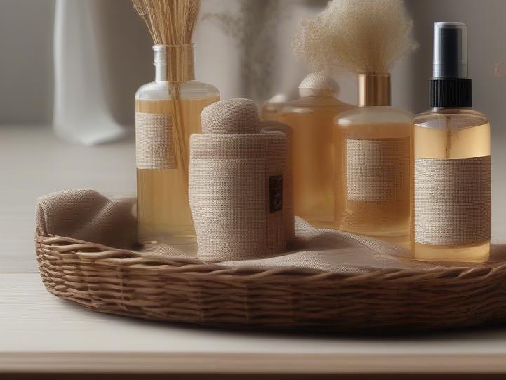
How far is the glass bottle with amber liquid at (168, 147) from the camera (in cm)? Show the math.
Edge pixels: (184, 44), (167, 244)
Actual span ≈ 13.0 cm
Span in the image = √((184 - 167)² + (244 - 44)²) = 201 px
Focal length ≈ 1970 px
Distance = focal length × actual span / span in the image = 1970 × 13.0 / 201 = 127.4 cm
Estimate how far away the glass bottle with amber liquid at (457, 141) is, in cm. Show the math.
Edge pixels: (453, 22), (451, 263)
Actual span ≈ 14.6 cm
Span in the image = √((453 - 451)² + (263 - 22)²) = 241 px
Distance = focal length × actual span / span in the image = 1970 × 14.6 / 241 = 119.3 cm
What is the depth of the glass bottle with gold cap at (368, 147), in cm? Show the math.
Edge pixels: (374, 73), (373, 236)
Actual span ≈ 10.4 cm
Span in the image = √((374 - 373)² + (236 - 73)²) = 163 px
Distance = focal length × actual span / span in the image = 1970 × 10.4 / 163 = 125.7 cm
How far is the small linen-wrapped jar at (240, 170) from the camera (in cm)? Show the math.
Edge pixels: (234, 99), (244, 259)
Actual span ≈ 9.7 cm
Span in the image = √((244 - 234)² + (259 - 99)²) = 160 px
Distance = focal length × actual span / span in the image = 1970 × 9.7 / 160 = 119.4 cm
